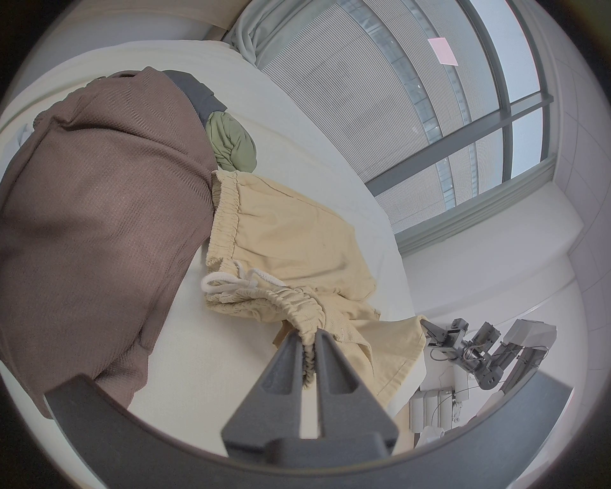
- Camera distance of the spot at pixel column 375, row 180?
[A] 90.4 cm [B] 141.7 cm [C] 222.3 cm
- [B] 141.7 cm
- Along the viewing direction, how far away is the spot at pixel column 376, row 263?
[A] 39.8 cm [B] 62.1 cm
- [B] 62.1 cm
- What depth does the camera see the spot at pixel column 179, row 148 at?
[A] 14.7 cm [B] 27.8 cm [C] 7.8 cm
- [A] 14.7 cm
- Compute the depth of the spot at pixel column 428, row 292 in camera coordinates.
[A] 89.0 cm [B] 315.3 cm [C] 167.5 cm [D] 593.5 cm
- [C] 167.5 cm
